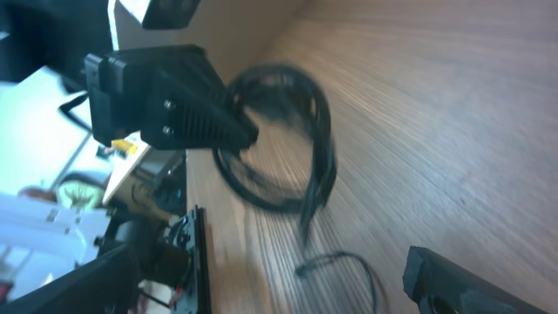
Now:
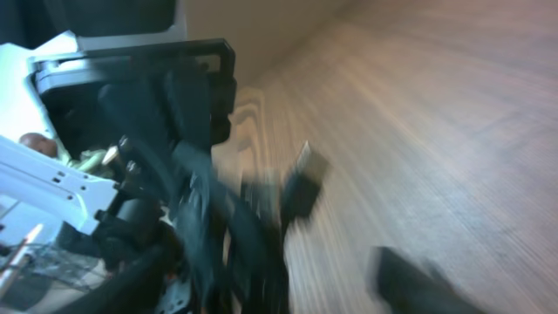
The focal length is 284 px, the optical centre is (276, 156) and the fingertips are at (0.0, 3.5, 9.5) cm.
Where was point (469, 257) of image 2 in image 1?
[434, 210]
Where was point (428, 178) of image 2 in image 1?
[390, 147]
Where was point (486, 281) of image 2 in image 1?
[451, 227]
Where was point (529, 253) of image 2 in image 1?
[482, 194]
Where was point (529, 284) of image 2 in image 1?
[485, 221]
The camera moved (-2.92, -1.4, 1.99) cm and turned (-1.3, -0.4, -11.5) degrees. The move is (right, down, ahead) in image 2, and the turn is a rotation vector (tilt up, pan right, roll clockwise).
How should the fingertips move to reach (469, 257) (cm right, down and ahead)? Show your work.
Same point in image 1: (434, 210)
Lens distortion: small
Corrected for the turn = (434, 210) rotated by (1.3, 0.4, 11.5) degrees = (422, 234)
Parallax in x = 422 - 469 = -47 px
Pixels from centre = 422 - 276 = 146 px
Depth = (focal length · move right - pixels from centre · move ahead) / parallax = (284 · (-2.92) - 146 · 1.99) / (-47) = (-829.28 - 290.54) / (-47) = -1119.82 / (-47) = 23.8 cm
Right of the camera ≈ 16.4 cm
Down from the camera ≈ 8.6 cm
Offset = (right, down, depth) - fingertips = (16.4, 8.6, 23.8) - (0.0, 3.5, 9.5) = (16.4, 5.1, 14.3) cm
Would closing now pinch that exact spot? no
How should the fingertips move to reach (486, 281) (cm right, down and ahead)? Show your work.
Same point in image 1: (451, 227)
Lens distortion: small
Corrected for the turn = (451, 227) rotated by (1.3, 0.4, 11.5) degrees = (436, 254)
Parallax in x = 436 - 486 = -50 px
Pixels from centre = 436 - 276 = 160 px
Depth = (focal length · move right - pixels from centre · move ahead) / parallax = (284 · (-2.92) - 160 · 1.99) / (-50) = (-829.28 - 318.4) / (-50) = -1147.68 / (-50) = 23.0 cm
Right of the camera ≈ 17.3 cm
Down from the camera ≈ 10.3 cm
Offset = (right, down, depth) - fingertips = (17.3, 10.3, 23.0) - (0.0, 3.5, 9.5) = (17.3, 6.8, 13.5) cm
Would closing now pinch that exact spot? no
